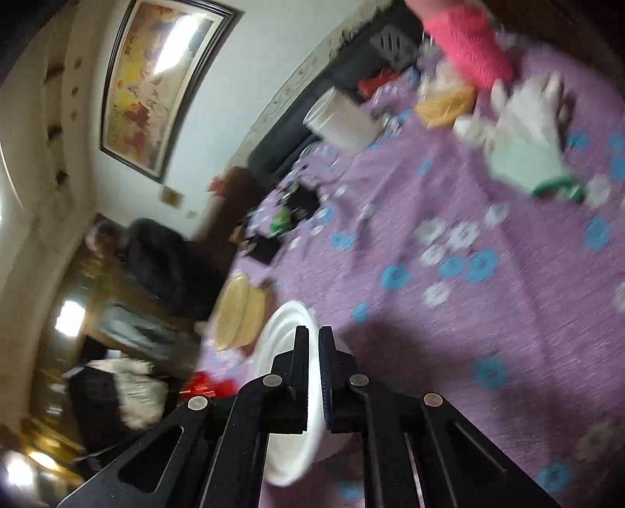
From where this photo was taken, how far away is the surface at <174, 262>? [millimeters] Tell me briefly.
The surface at <174, 262> appears at a camera distance of 1100 mm.
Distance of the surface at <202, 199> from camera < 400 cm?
yep
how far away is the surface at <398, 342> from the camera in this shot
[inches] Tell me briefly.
Looking through the camera, the surface at <398, 342> is about 6.7 in away.
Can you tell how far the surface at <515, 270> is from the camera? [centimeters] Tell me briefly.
From the lens, the surface at <515, 270> is about 11.3 cm away.
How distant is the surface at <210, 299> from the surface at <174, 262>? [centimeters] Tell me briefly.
The estimated distance from the surface at <210, 299> to the surface at <174, 262> is 30.6 cm.
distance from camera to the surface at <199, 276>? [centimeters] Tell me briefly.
The camera sees the surface at <199, 276> at a depth of 122.4 cm.
